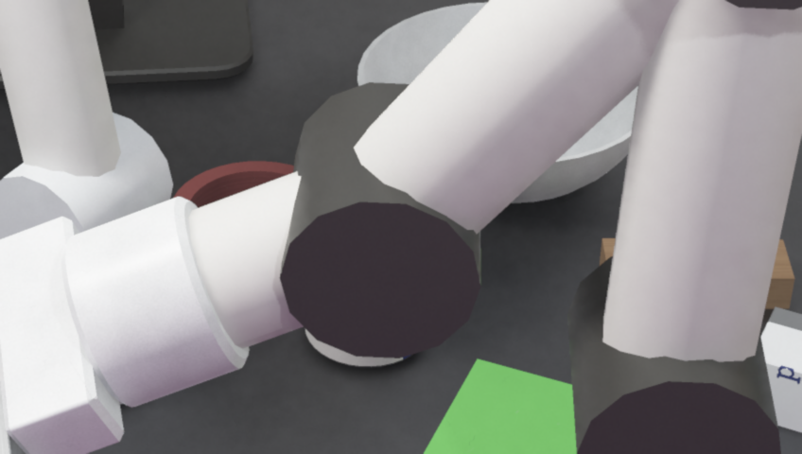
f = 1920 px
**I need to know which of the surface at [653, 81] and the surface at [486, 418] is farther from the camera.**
surface at [486, 418]

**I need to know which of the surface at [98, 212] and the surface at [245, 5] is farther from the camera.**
surface at [245, 5]

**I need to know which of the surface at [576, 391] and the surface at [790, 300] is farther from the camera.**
surface at [790, 300]

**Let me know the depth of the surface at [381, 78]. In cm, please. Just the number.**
115.5

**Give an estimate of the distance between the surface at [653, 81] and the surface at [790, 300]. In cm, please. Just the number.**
43.7

